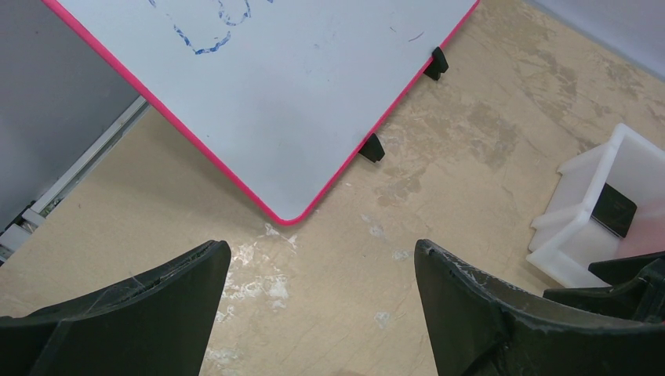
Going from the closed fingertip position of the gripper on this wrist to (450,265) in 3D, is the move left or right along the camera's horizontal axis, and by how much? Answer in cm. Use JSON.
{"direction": "right", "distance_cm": 4.4}

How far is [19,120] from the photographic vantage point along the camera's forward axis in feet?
1.016

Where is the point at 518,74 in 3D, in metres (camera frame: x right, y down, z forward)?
(0.255, -0.164, 0.471)

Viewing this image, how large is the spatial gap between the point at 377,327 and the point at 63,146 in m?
0.384

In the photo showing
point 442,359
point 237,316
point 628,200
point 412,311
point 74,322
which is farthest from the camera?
point 628,200

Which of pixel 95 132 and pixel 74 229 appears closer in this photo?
pixel 74 229

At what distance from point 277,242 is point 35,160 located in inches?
10.25

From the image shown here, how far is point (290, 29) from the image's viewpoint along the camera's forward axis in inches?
11.30

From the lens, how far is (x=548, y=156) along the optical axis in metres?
0.438

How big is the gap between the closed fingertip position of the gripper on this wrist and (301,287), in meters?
0.210

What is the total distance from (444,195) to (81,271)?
15.16 inches

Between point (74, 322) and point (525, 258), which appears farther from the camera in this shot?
point (525, 258)

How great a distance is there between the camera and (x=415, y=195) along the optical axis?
39.2cm

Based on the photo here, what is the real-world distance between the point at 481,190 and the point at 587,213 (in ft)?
0.357

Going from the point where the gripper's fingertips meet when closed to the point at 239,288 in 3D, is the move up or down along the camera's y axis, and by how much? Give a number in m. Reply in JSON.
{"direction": "down", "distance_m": 0.072}

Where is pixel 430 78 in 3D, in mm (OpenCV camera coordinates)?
(124, -149, 445)

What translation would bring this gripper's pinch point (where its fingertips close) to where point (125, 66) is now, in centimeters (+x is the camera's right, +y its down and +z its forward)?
(-13.0, -10.7, 6.9)

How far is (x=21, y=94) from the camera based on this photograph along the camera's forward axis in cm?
30.0

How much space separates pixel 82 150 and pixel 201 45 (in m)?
0.236

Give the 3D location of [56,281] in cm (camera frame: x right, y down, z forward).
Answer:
(-26.3, 8.5, 31.2)

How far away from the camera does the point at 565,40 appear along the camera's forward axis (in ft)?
1.658

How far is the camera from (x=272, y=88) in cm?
28.9

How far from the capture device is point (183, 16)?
0.233 m

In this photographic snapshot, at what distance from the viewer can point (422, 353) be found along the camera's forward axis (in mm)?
342

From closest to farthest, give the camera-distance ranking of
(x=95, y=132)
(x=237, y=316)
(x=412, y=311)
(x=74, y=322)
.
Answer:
(x=74, y=322), (x=237, y=316), (x=412, y=311), (x=95, y=132)

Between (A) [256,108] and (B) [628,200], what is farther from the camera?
(B) [628,200]

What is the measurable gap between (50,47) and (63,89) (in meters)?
0.044
